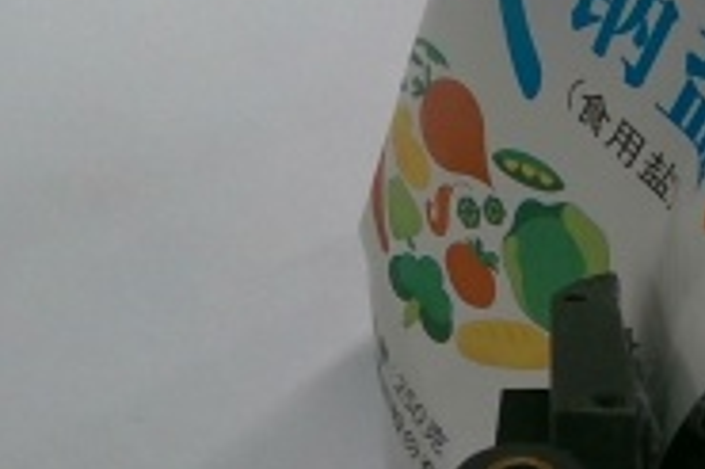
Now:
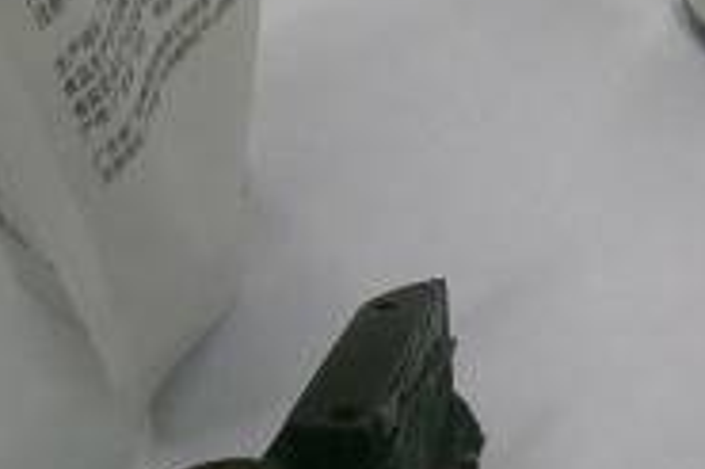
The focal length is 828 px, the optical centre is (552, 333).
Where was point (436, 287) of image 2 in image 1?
on the gripper
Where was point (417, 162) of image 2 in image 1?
out of view
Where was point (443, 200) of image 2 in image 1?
out of view
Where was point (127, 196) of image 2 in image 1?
out of view
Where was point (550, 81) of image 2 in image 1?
out of view
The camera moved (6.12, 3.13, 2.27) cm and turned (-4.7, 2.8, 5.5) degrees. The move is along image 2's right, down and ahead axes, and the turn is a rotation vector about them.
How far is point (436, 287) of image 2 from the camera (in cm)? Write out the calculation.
In image 1: it moves with the camera, so can't triangulate
Estimated depth: about 10.2 cm
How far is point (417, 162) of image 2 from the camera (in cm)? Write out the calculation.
In image 1: out of view, so can't triangulate
Estimated depth: about 18.2 cm
